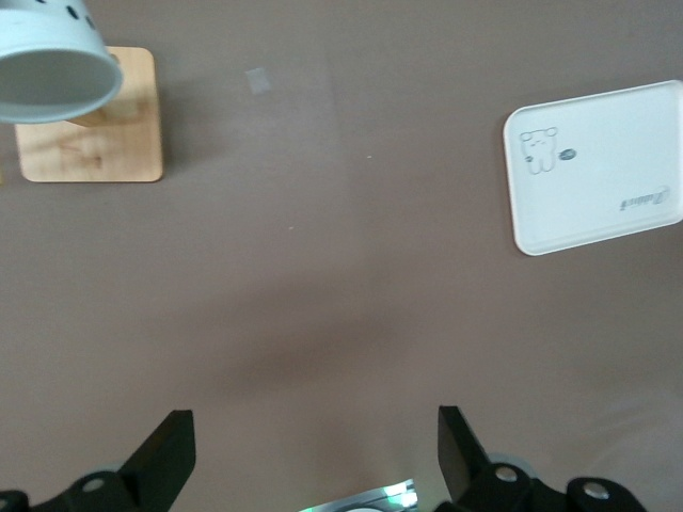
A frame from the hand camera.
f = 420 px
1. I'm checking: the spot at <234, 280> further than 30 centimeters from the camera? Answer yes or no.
yes
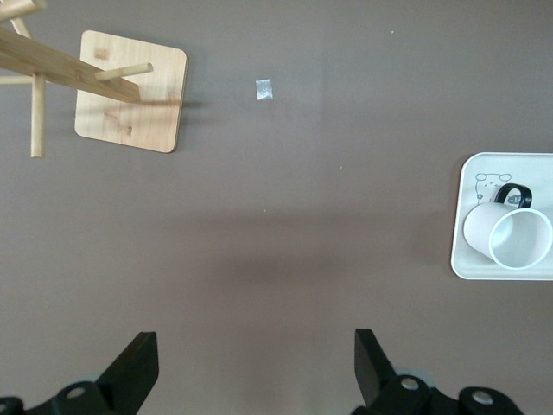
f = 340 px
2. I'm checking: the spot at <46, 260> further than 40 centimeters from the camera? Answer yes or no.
yes
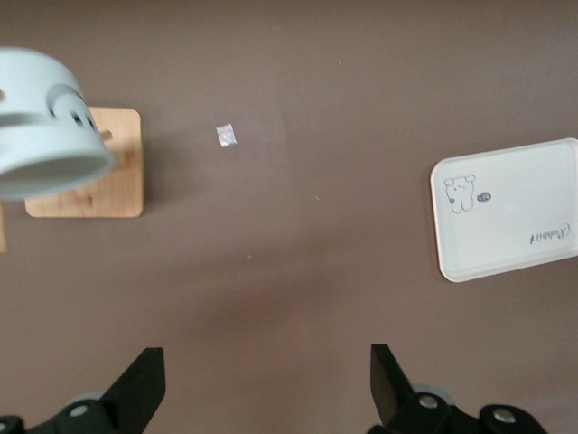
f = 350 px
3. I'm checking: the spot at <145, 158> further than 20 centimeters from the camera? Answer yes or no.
yes
